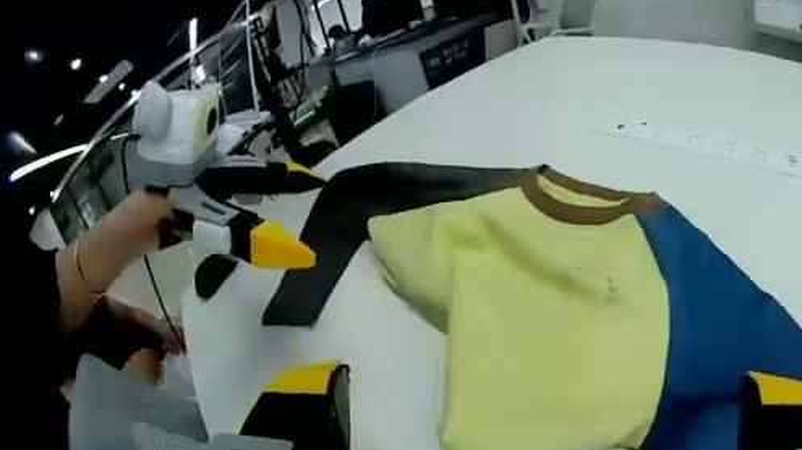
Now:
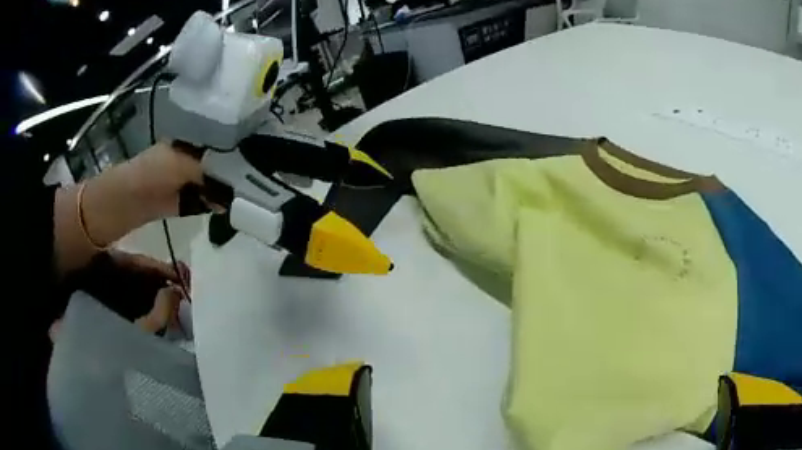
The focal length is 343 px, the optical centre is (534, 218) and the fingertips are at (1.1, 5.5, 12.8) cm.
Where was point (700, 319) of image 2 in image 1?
[626, 343]
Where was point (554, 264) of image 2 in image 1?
[485, 303]
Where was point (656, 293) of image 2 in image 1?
[582, 323]
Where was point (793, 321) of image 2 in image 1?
[731, 333]
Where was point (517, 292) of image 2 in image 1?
[451, 330]
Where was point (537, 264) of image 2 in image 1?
[470, 304]
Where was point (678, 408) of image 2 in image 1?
[607, 427]
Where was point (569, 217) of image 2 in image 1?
[503, 254]
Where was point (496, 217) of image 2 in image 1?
[434, 263]
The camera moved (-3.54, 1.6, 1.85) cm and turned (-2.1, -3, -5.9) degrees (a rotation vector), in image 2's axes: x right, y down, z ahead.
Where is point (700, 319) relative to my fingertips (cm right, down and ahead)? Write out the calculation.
In image 1: (626, 343)
Lens distortion: too large to triangulate
Estimated depth: about 17.4 cm
Right of the camera: about 9.5 cm
Down from the camera: about 5.8 cm
From the fingertips = (right, down, depth) - fingertips = (9.5, 5.8, 17.4) - (1.1, 5.5, 12.8) = (8.4, 0.3, 4.6) cm
Between the fingers? no
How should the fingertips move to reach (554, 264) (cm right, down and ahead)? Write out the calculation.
In image 1: (485, 303)
Lens distortion: small
Without the rotation = (485, 303) rotated by (2.1, 3, 5.9) degrees = (496, 285)
Parallax in x = 496 - 554 = -58 px
Pixels from centre = 496 - 534 = -38 px
Depth = (focal length * move right - pixels from centre * move ahead) / parallax = (343 * (-3.54) - (-38) * 1.85) / (-58) = (-1214.22 - (-70.3)) / (-58) = -1143.92 / (-58) = 19.7 cm
Right of the camera = (x - centre x) * depth / focal length = (554 - 534) * 19.7 / 343 = 1.1 cm
Down from the camera = (y - centre y) * depth / focal length = (264 - 218) * 19.7 / 343 = 2.6 cm
From the fingertips = (right, down, depth) - fingertips = (1.1, 2.6, 19.7) - (1.1, 5.5, 12.8) = (0.0, -2.9, 6.9) cm
Between the fingers? no
